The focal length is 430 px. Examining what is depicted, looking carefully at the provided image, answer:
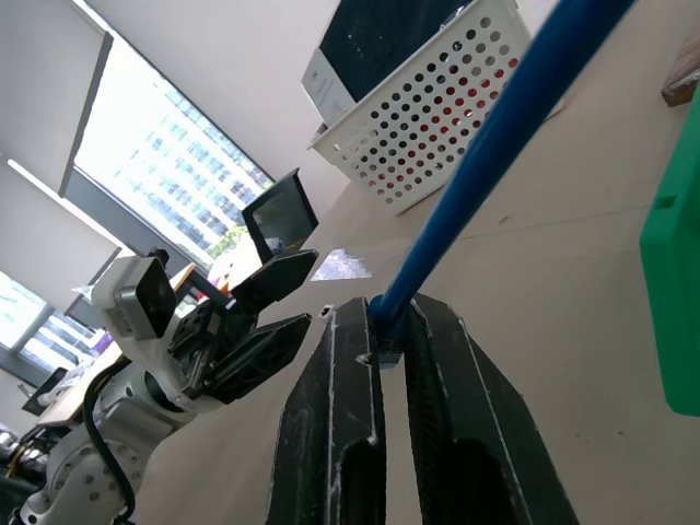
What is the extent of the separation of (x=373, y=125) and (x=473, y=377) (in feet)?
1.505

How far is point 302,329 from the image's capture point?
26.2 centimetres

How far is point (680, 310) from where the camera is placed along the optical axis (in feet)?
0.452

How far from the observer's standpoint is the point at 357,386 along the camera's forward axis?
0.066m

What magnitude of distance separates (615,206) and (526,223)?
0.226 feet

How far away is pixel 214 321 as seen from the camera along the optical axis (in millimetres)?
297

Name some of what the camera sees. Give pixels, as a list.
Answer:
- blue cable (498, 148)

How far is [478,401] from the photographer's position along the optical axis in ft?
0.208

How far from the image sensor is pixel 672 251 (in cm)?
13.6

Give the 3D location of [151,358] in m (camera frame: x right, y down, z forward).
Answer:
(-0.120, 0.059, 0.268)

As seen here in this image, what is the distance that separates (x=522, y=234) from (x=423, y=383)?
303 mm

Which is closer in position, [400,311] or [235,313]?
[400,311]

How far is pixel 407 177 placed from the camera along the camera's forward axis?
0.526m

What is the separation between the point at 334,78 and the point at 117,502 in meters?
0.472

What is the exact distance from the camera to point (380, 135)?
0.497 metres

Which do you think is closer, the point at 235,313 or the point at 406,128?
the point at 235,313

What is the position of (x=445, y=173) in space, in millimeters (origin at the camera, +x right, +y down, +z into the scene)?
(120, -106, 510)

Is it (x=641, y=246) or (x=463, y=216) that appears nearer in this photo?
(x=463, y=216)
